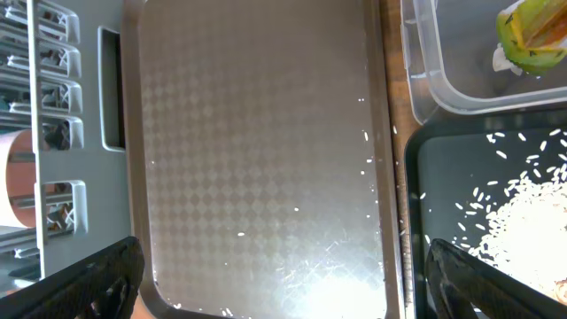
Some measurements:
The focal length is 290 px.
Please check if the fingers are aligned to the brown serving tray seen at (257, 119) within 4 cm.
yes

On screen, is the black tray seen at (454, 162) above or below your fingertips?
The black tray seen at (454, 162) appears above the fingertips in the frame.

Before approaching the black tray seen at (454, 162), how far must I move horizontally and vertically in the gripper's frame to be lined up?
In the tool frame, pointing the fingers straight at the black tray seen at (454, 162) calls for a shift of 13.4 cm to the right and 2.4 cm down.

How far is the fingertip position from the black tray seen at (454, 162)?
The Euclidean distance from the gripper fingertips to the black tray seen at (454, 162) is 18.8 cm.

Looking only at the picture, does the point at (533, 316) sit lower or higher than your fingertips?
The point at (533, 316) is lower in the picture.

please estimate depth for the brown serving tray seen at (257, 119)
Measured from the camera, the brown serving tray seen at (257, 119) is 29.1 cm away.

